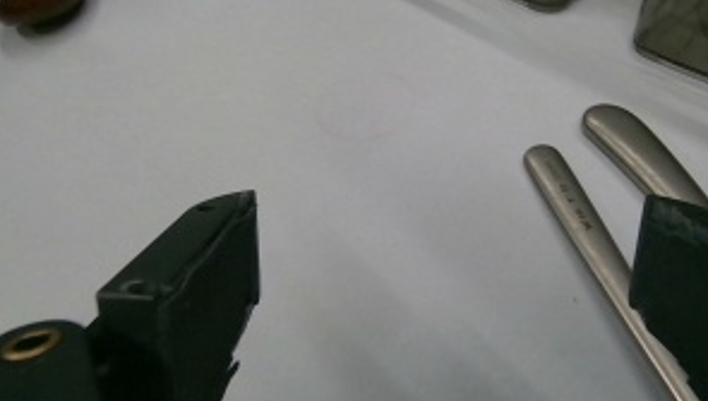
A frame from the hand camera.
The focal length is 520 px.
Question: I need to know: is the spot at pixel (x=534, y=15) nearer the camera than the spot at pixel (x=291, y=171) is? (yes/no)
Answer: No.

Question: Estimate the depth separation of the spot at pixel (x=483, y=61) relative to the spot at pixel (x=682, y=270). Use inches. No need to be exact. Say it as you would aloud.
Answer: Five inches.

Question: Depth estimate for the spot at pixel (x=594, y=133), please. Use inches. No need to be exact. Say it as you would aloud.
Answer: Seven inches.

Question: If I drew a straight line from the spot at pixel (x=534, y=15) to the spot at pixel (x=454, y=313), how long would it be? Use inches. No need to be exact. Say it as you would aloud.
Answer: Six inches.

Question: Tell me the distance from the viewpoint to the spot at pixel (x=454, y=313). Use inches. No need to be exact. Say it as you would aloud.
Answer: Six inches.

